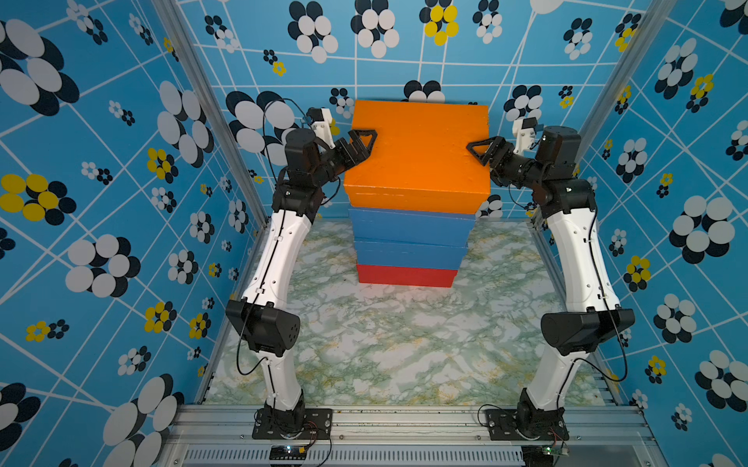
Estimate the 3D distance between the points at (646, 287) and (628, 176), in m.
0.31
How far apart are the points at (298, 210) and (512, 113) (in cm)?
77.3
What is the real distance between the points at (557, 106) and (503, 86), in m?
0.20
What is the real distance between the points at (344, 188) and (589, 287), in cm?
51.6
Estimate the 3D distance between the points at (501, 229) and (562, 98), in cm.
50.2
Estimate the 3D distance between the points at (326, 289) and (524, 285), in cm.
70.9
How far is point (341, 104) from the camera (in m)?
0.90
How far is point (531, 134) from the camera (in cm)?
63.3
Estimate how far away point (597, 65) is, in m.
0.81
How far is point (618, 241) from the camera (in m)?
0.85
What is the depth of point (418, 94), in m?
0.88
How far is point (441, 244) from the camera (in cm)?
83.7
